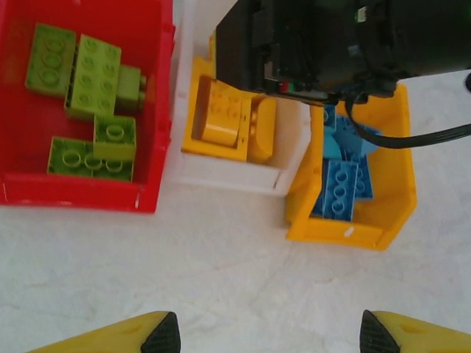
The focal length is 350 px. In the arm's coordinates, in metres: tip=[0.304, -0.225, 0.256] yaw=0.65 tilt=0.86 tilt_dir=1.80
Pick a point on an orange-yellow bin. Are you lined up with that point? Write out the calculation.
Orange-yellow bin: at (379, 219)
Going straight down, the gripper lands at: (151, 315)
Offset right in the image ≈ 0.224 m
Offset up in the image ≈ 0.098 m
Image right, in the arm's axes = (cos(yaw), sin(yaw)) = (cos(0.65), sin(0.65)) = (0.796, 0.605)
Image up, in the arm's axes = (-sin(yaw), cos(yaw)) = (-0.605, 0.796)
Move = offset right · image right + offset up · image up = 0.224 · (0.796, 0.605) + 0.098 · (-0.605, 0.796) = (0.119, 0.214) m
Goal = tip + move = (0.304, -0.225) + (0.119, 0.214) = (0.423, -0.011) m
Distance to move = √(0.119² + 0.214²) = 0.245 m
Lined up (within 0.02 m)? 0.245 ≥ 0.02, so no
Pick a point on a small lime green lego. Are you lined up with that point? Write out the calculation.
Small lime green lego: at (50, 62)
Going straight down, the gripper lands at: (151, 315)
Offset right in the image ≈ -0.108 m
Offset up in the image ≈ 0.209 m
Image right, in the arm's axes = (cos(yaw), sin(yaw)) = (cos(0.65), sin(0.65)) = (0.796, 0.605)
Image up, in the arm's axes = (-sin(yaw), cos(yaw)) = (-0.605, 0.796)
Move = offset right · image right + offset up · image up = -0.108 · (0.796, 0.605) + 0.209 · (-0.605, 0.796) = (-0.212, 0.101) m
Goal = tip + move = (0.304, -0.225) + (-0.212, 0.101) = (0.092, -0.124) m
Distance to move = √((-0.212)² + 0.101²) = 0.235 m
Lined up (within 0.02 m)? 0.235 ≥ 0.02, so no
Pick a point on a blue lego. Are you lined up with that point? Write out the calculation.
Blue lego: at (339, 187)
Going straight down, the gripper lands at: (151, 315)
Offset right in the image ≈ 0.174 m
Offset up in the image ≈ 0.128 m
Image right, in the arm's axes = (cos(yaw), sin(yaw)) = (cos(0.65), sin(0.65)) = (0.796, 0.605)
Image up, in the arm's axes = (-sin(yaw), cos(yaw)) = (-0.605, 0.796)
Move = offset right · image right + offset up · image up = 0.174 · (0.796, 0.605) + 0.128 · (-0.605, 0.796) = (0.061, 0.207) m
Goal = tip + move = (0.304, -0.225) + (0.061, 0.207) = (0.365, -0.018) m
Distance to move = √(0.061² + 0.207²) = 0.216 m
Lined up (within 0.02 m)? 0.216 ≥ 0.02, so no
